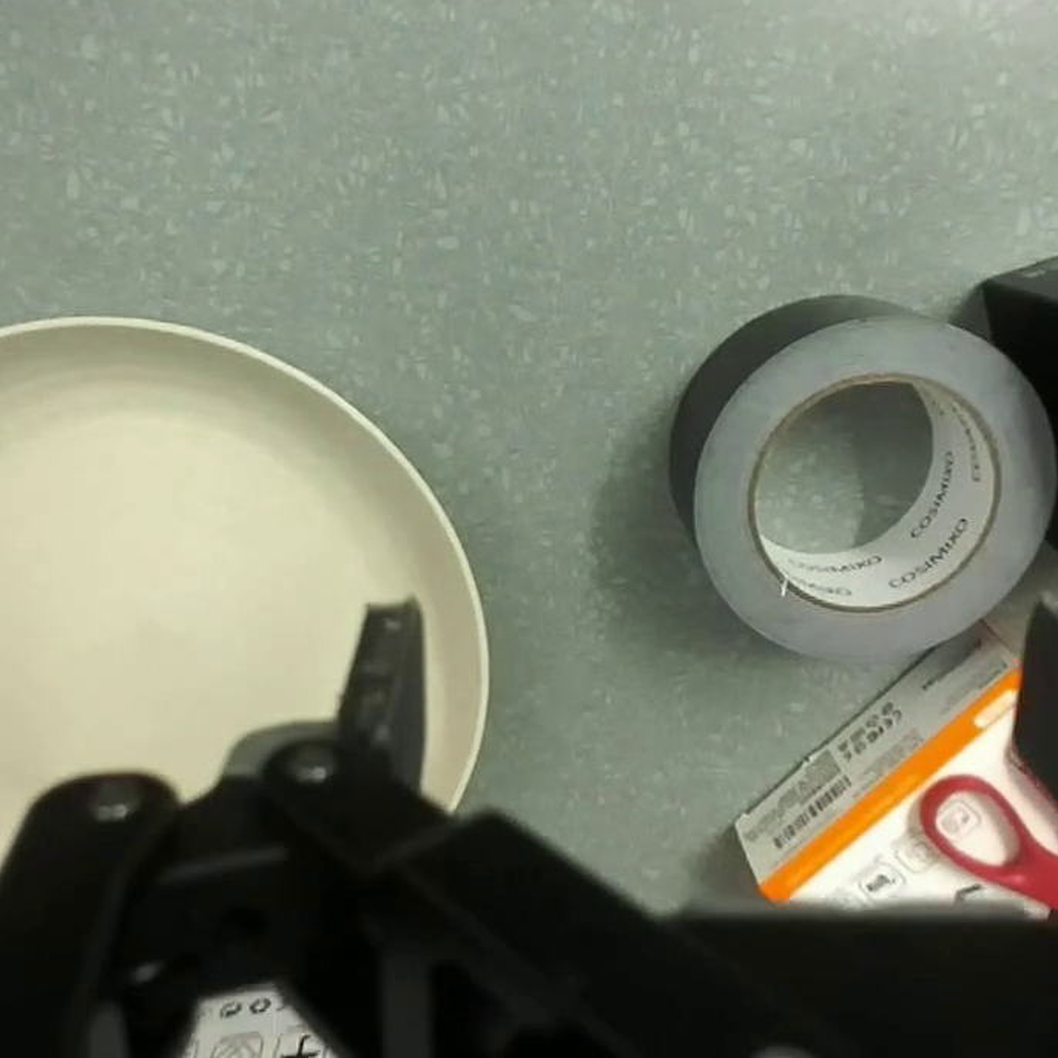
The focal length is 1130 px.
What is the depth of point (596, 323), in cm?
40.1
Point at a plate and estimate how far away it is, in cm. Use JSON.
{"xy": [105, 520], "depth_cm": 41.5}
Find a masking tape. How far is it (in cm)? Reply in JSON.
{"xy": [873, 600], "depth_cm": 38.0}
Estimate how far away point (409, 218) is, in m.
0.39
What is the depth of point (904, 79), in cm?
37.7
